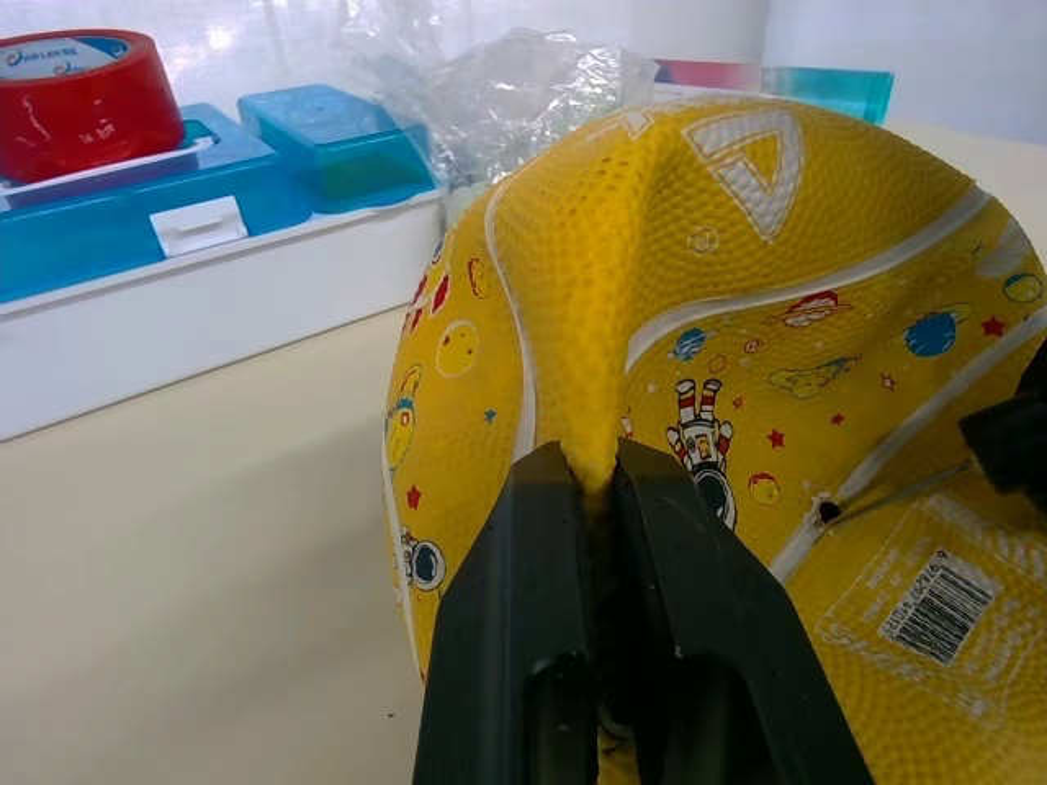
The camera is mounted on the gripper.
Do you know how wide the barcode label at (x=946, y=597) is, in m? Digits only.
0.015
